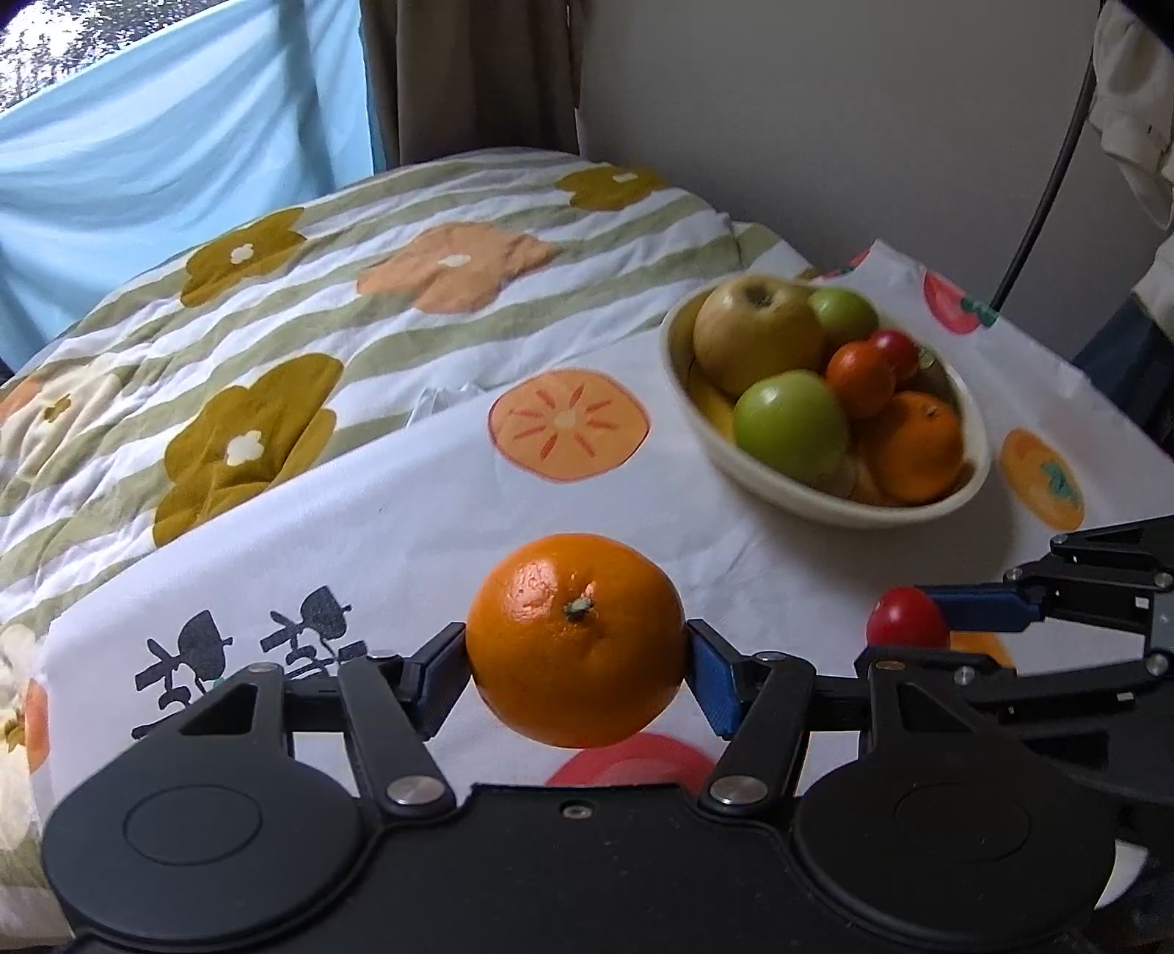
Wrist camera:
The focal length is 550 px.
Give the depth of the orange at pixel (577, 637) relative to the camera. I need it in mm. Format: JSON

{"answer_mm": 123}

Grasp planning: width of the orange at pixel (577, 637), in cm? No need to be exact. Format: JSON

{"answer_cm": 5}

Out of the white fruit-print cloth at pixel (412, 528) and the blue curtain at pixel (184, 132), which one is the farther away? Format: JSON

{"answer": "blue curtain"}

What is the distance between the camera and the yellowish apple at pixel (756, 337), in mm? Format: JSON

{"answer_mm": 258}

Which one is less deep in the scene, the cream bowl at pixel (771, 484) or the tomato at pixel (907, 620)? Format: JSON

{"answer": "tomato"}

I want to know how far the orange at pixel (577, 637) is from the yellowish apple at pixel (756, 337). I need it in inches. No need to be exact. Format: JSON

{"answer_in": 8}

